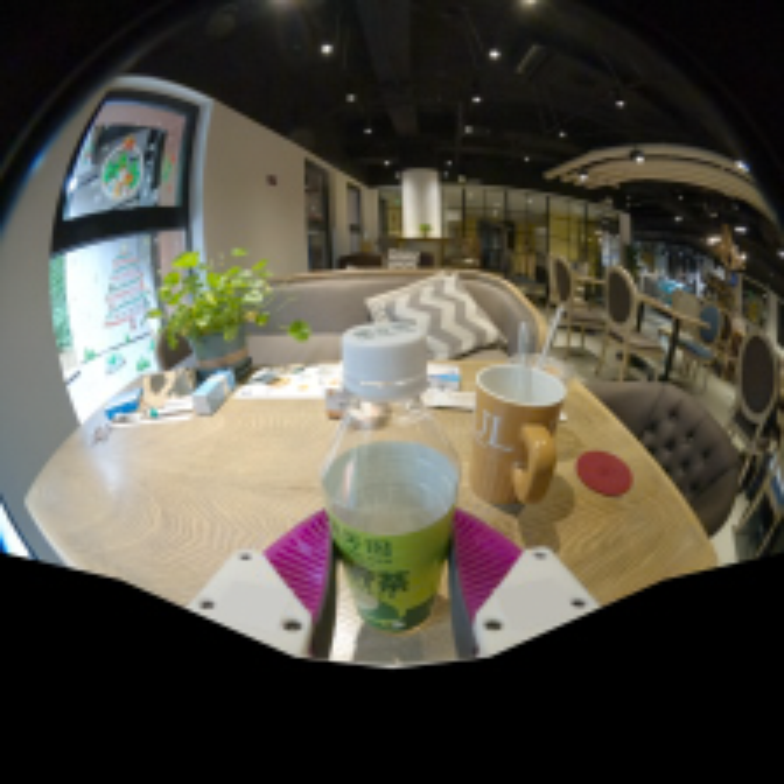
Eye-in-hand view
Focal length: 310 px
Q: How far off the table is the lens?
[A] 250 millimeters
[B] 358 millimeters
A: [A] 250 millimeters
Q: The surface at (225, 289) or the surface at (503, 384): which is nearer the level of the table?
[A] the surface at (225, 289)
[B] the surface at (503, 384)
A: [B] the surface at (503, 384)
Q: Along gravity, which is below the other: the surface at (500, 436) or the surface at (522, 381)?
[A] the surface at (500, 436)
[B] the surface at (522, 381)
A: [A] the surface at (500, 436)
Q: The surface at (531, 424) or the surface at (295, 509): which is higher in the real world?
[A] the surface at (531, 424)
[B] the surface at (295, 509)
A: [A] the surface at (531, 424)
